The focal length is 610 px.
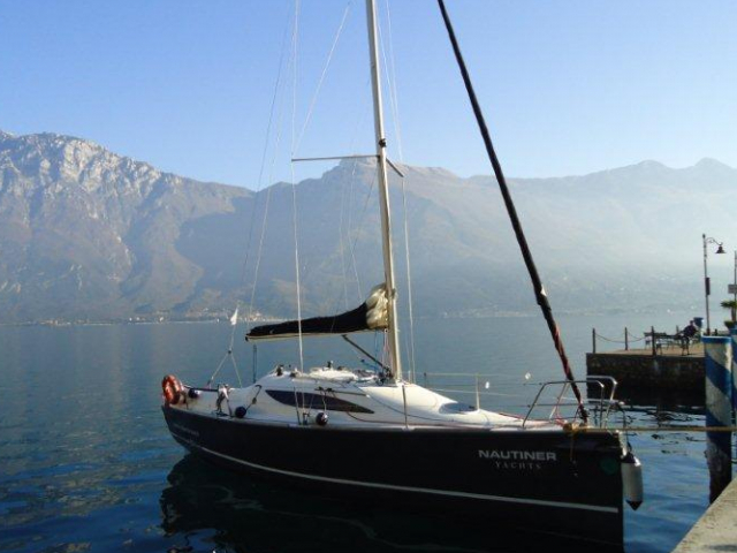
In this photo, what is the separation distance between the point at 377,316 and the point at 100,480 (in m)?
9.04

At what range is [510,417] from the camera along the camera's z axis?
12.4 meters

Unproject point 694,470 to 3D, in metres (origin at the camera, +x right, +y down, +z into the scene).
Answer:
(8.27, 4.91, 15.56)

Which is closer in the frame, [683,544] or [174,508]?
[683,544]

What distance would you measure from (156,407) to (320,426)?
19926mm

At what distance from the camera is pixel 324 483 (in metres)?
12.7

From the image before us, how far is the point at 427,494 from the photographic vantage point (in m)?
11.5

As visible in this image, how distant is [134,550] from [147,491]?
162 inches

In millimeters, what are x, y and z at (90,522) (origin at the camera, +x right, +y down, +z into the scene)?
(-5968, 5272, 12928)

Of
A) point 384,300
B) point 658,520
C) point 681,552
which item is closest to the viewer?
point 681,552

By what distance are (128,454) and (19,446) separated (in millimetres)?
4659

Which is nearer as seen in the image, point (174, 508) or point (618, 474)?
point (618, 474)

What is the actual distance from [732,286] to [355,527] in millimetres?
29464

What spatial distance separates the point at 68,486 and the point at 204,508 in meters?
4.78

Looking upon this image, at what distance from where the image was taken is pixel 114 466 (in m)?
18.2

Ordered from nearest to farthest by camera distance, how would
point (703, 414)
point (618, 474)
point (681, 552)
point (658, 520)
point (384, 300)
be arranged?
point (681, 552)
point (618, 474)
point (658, 520)
point (384, 300)
point (703, 414)

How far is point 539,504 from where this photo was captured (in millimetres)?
10567

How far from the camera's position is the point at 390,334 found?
14177mm

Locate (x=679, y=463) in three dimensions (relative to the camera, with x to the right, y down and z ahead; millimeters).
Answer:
(8250, 4957, 16272)

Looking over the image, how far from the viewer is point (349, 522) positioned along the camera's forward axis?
11972 mm

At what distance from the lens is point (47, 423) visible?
84.7 feet

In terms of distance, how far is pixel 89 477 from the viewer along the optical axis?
1682 centimetres

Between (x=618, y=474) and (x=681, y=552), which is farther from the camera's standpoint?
(x=618, y=474)
